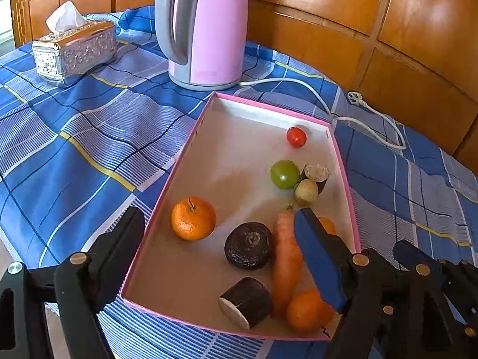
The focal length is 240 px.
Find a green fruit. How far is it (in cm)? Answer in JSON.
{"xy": [284, 171], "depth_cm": 24.9}
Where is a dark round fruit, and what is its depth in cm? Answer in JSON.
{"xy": [249, 241], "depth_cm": 18.4}
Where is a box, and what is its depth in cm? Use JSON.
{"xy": [176, 278], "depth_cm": 17.0}
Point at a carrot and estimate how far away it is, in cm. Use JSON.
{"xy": [288, 257], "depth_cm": 17.2}
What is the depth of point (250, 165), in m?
0.285
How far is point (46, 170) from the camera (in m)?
0.231
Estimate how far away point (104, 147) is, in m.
0.274
